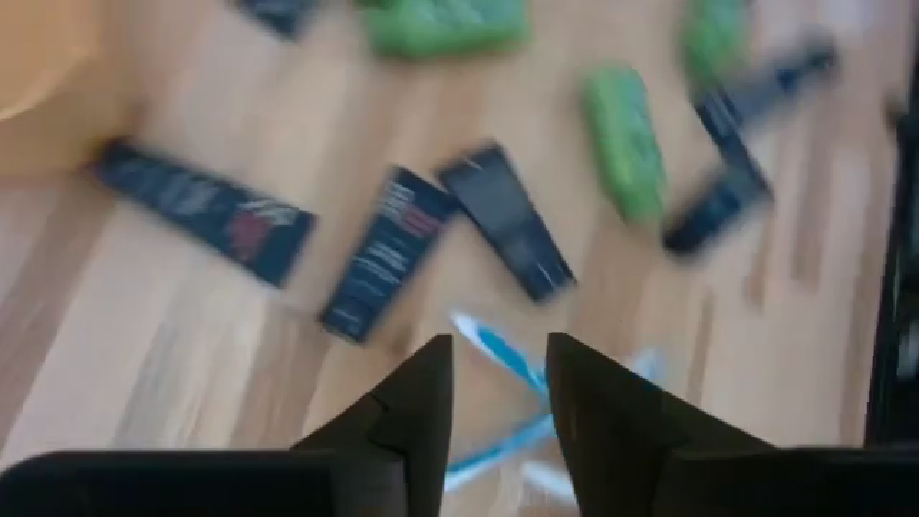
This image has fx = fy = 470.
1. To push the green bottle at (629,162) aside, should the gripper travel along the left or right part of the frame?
Right
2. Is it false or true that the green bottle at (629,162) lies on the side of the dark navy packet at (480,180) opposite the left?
True
